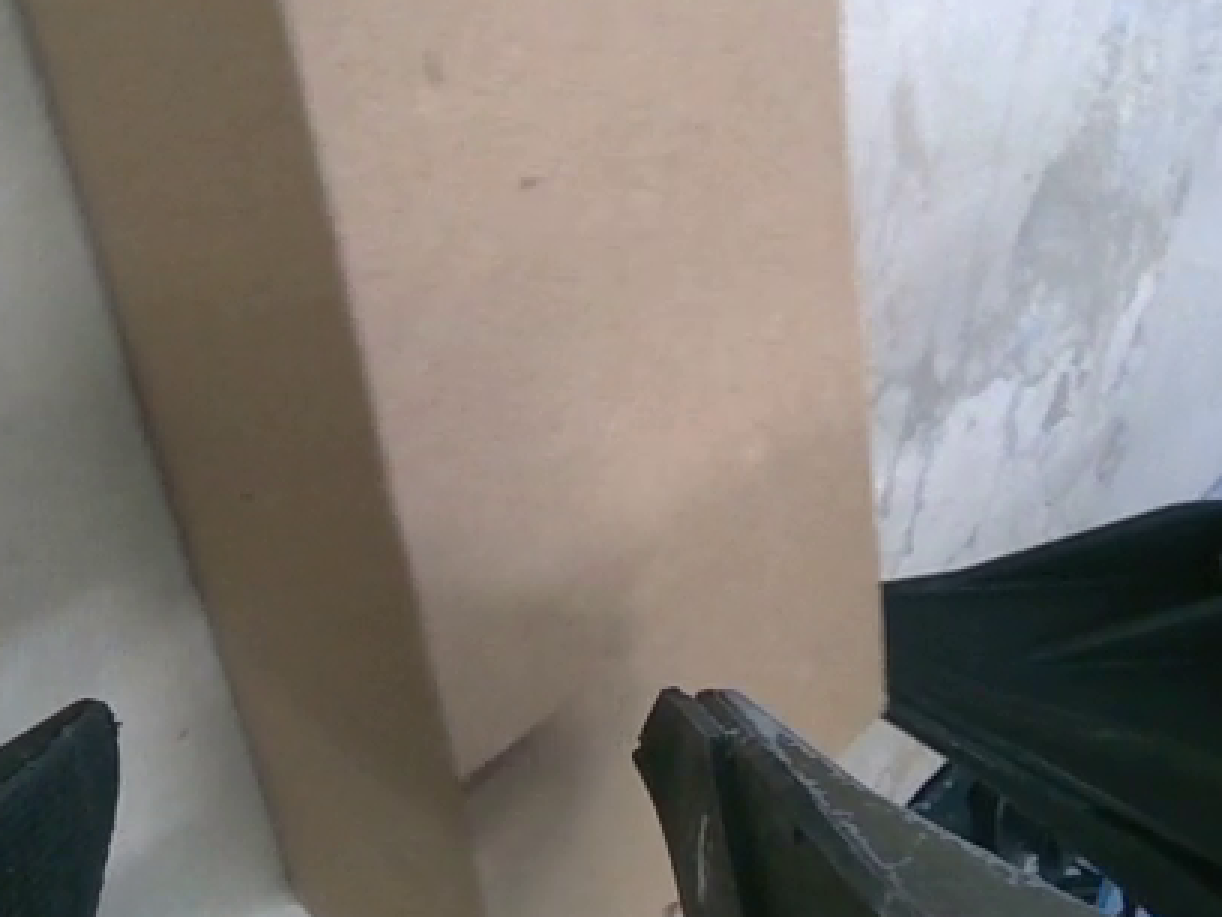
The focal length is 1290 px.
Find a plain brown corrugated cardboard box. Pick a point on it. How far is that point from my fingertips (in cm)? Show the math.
Where the fingertips would meet: pixel (408, 711), depth ≈ 14.8 cm
Plain brown corrugated cardboard box: pixel (435, 1), depth ≈ 12.2 cm
Forward = object depth - fingertip depth = 12.2 - 14.8 = -2.6 cm
Right of the fingertips ≈ 0.4 cm
Down from the fingertips ≈ -7.2 cm
Distance = sqrt(forward^2 + right^2 + down^2) = sqrt((-2.6)^2 + 0.4^2 + (-7.2)^2) = 7.7 cm
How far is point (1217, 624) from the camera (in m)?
0.21
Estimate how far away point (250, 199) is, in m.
0.13
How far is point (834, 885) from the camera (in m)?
0.10
